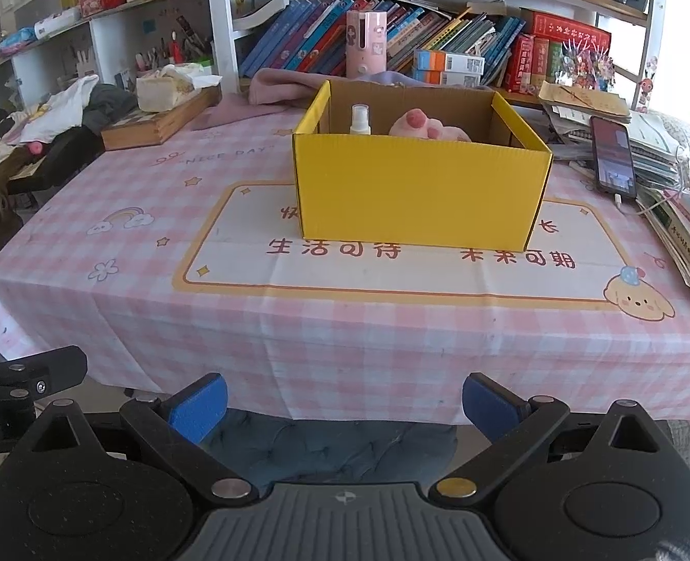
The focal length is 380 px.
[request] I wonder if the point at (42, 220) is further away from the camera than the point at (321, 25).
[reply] no
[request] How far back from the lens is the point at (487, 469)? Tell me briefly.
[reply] The point at (487, 469) sits 2.4 inches from the camera.
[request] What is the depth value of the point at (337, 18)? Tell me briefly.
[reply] The scene depth at the point at (337, 18) is 27.3 inches.
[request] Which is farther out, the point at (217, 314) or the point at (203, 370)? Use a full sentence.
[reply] Between the point at (217, 314) and the point at (203, 370), the greater distance from the camera belongs to the point at (203, 370).
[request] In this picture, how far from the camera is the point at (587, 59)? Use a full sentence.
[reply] The photo places the point at (587, 59) at a depth of 24.2 inches.
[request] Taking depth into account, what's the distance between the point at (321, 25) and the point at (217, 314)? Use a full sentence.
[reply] The actual distance between the point at (321, 25) and the point at (217, 314) is close to 27.7 inches.
